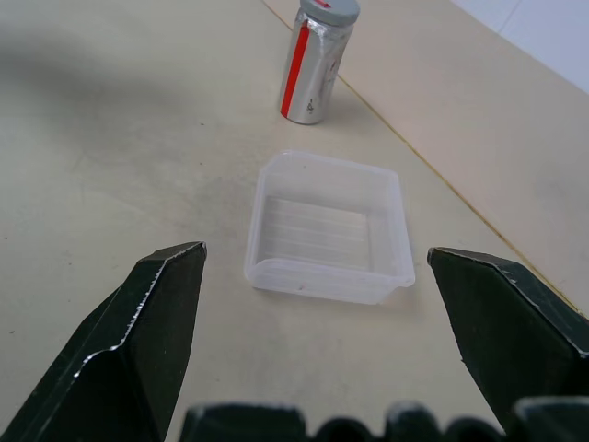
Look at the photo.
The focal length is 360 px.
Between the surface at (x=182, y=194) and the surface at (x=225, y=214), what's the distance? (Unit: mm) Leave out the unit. 38
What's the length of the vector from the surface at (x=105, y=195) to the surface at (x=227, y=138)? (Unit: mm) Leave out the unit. 120
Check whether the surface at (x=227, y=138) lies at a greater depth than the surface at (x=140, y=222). Yes.
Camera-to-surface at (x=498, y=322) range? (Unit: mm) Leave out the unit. 73
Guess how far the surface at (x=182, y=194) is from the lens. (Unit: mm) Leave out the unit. 288
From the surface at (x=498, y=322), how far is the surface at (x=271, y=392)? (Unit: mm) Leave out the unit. 162
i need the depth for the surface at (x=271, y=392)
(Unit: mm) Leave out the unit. 206
